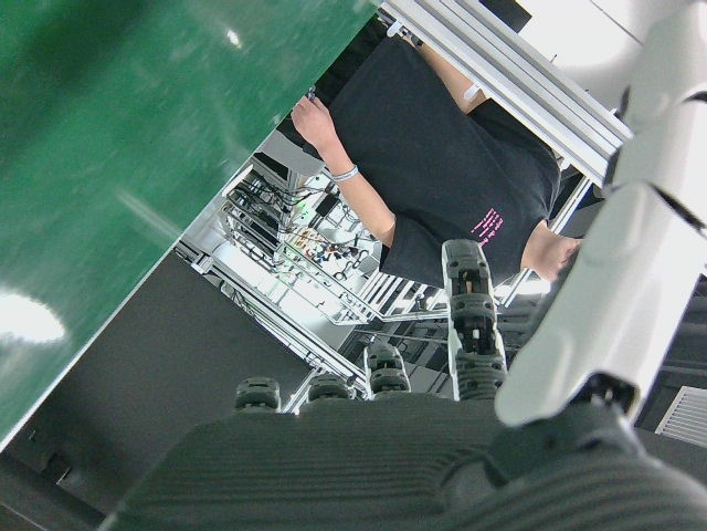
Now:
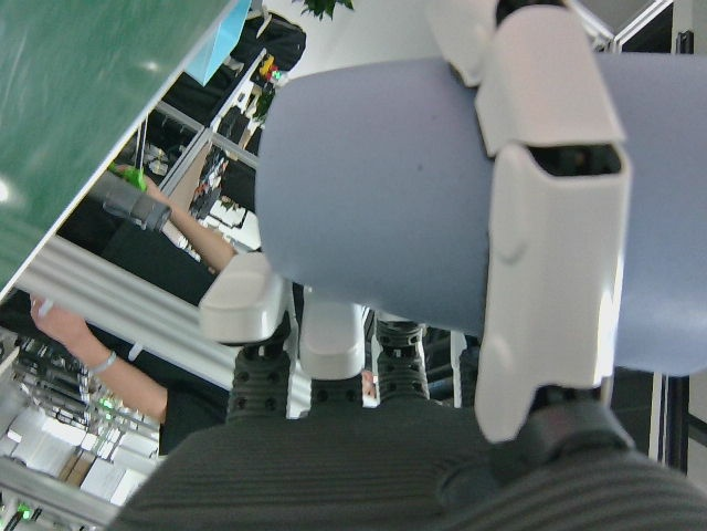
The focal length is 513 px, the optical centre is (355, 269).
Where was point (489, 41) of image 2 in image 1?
moved
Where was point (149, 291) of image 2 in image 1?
[503, 28]
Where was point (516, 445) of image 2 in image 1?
on the gripper
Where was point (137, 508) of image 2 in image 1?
on the gripper
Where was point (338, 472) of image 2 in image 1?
on the gripper
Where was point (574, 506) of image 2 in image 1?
on the gripper
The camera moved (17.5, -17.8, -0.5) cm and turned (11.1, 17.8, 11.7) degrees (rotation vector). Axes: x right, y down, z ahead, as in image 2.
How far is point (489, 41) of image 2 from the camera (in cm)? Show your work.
In image 1: it moved, so can't triangulate
Depth ≈ 9.7 cm
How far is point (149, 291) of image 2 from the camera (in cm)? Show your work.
In image 1: (503, 28)
Lens distortion: small
With the camera's turn undone = (503, 28) rotated by (-11.1, -17.8, -11.7) degrees = (299, 138)
Disparity in y = 138 - 291 = -153 px
Pixels from centre = 138 - 269 = -131 px
Depth = (focal length × move down - pixels from centre × move ahead) / disparity = (513 × (-17.8) - (-131) × (-0.5)) / (-153) = (-9131.4 - 65.5) / (-153) = -9196.9 / (-153) = 60.1 cm
